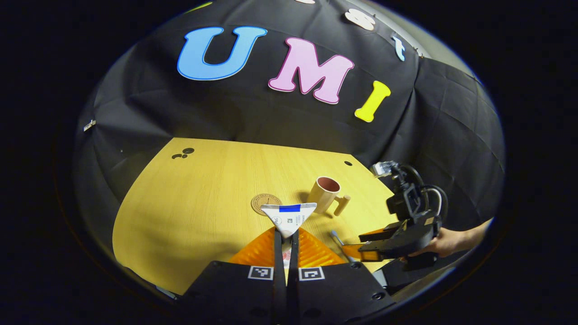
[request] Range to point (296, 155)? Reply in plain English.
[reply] The camera is separated from point (296, 155) by 0.740 m.
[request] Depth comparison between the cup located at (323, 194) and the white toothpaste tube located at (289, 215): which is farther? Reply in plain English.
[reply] When the cup located at (323, 194) and the white toothpaste tube located at (289, 215) are compared by camera distance, the farther is the cup.
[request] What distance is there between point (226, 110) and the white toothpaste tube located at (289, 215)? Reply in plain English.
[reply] The estimated distance from the white toothpaste tube located at (289, 215) to point (226, 110) is 0.585 m.
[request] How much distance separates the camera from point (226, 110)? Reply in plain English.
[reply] Point (226, 110) lies at roughly 0.531 m from the camera.
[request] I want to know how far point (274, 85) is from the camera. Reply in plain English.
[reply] From where the picture was taken, point (274, 85) is about 0.503 m away.
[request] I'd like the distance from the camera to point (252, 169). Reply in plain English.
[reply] The camera depth at point (252, 169) is 0.533 m.
